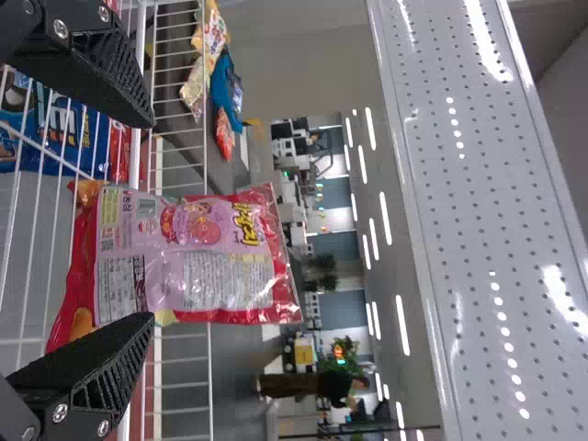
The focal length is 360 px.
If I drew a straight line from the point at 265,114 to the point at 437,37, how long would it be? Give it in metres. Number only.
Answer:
2.050
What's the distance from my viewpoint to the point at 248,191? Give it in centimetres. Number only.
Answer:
45.9
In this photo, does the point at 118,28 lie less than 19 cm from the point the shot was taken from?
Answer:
Yep.
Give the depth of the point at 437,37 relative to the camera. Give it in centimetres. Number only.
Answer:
49.5
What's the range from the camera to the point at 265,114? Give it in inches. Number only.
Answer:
96.5
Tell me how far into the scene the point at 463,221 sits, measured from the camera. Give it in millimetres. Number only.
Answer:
417
